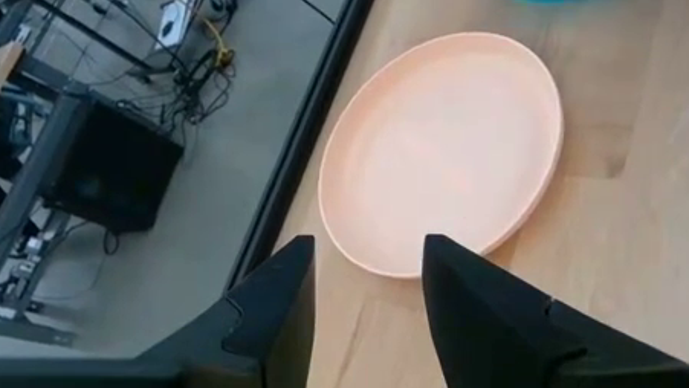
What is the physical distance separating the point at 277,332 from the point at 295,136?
402 mm

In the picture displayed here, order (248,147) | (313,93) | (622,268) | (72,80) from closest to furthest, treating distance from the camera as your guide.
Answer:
(622,268), (313,93), (248,147), (72,80)

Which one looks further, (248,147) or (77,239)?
(77,239)

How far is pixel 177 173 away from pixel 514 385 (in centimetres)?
255.3

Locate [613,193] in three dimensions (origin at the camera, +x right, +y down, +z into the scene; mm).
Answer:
(145, -1, 274)

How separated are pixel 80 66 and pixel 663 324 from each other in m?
3.731

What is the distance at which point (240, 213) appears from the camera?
200.5 centimetres

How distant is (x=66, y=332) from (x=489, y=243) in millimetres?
2804

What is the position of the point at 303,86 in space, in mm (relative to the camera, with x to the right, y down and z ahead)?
(-177, -455, 2075)

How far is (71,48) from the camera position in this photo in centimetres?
322.2

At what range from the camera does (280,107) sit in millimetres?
2123

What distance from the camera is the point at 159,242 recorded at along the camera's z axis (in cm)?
232.4

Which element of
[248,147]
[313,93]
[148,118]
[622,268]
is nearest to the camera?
[622,268]

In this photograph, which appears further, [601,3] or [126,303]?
[126,303]

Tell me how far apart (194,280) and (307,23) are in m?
1.243

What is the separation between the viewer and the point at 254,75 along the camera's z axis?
2.368 meters

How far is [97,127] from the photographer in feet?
7.110

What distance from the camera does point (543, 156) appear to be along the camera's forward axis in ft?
1.004

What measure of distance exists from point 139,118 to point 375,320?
2.343 meters

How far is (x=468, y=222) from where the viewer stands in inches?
12.69

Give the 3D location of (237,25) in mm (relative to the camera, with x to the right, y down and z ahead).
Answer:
(-603, -947, 2724)

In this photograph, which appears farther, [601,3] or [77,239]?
[77,239]

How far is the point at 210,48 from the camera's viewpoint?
2.704m
